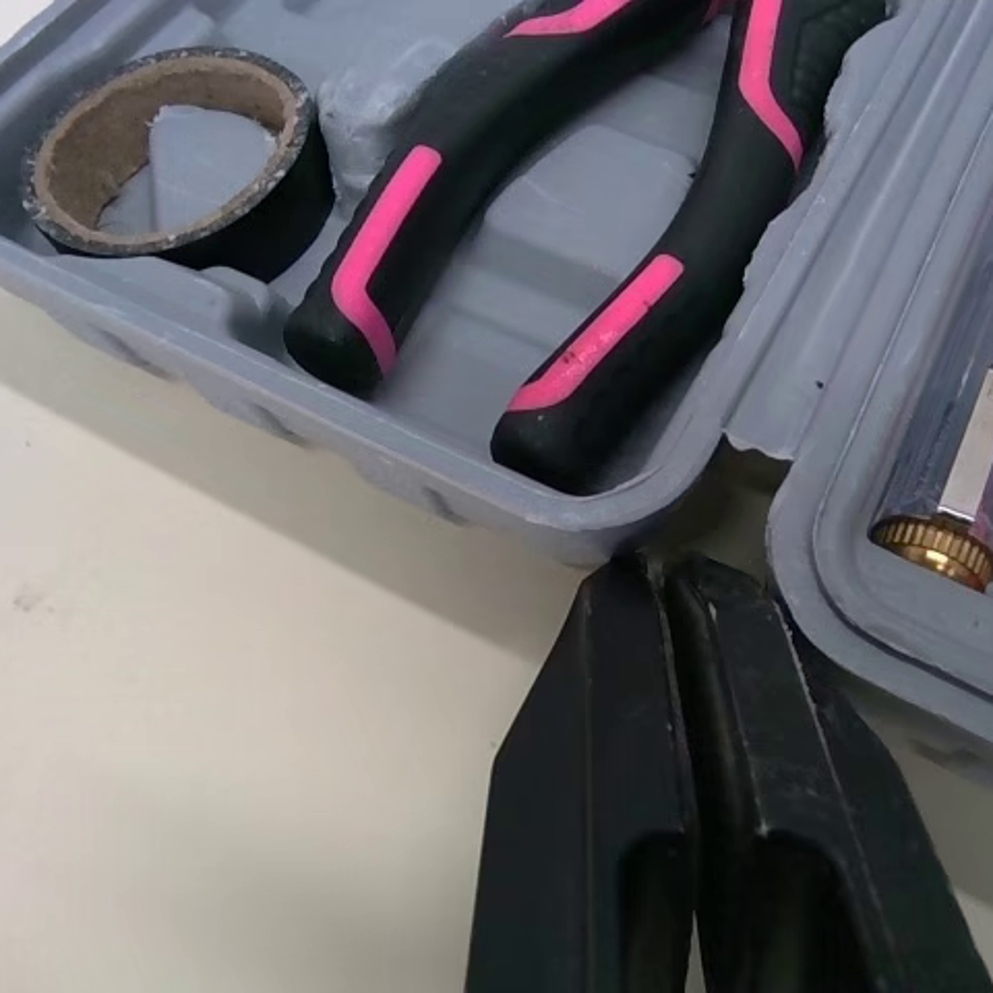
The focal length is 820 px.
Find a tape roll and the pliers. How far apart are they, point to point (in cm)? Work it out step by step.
Tape roll: pixel (193, 232), depth ≈ 10.8 cm
Pliers: pixel (636, 313), depth ≈ 9.5 cm
Offset in the image plane ≈ 6.0 cm
Depth offset = 10.8 − 9.5 = 1.3 cm
Distance = √(offset in the image plane² + depth offset²) = √(6.0² + 1.3²) = 6.1 cm
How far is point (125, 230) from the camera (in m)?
0.117
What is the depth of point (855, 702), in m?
0.085
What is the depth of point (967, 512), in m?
0.085
